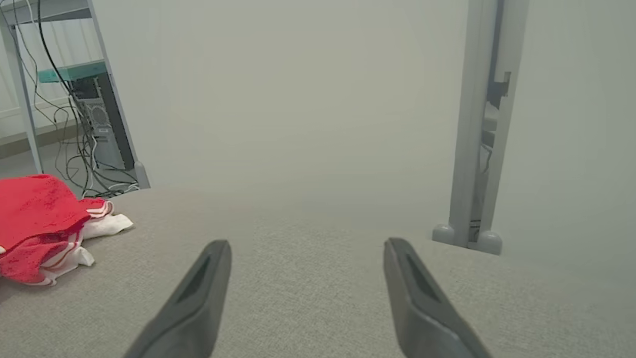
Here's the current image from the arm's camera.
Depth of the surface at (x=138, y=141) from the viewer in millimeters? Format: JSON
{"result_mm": 1118}

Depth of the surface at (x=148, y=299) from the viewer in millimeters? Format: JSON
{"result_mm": 326}

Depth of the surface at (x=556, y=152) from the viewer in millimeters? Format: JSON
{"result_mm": 562}

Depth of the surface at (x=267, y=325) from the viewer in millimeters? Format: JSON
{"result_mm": 286}

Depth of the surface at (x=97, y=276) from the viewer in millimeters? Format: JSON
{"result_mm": 370}

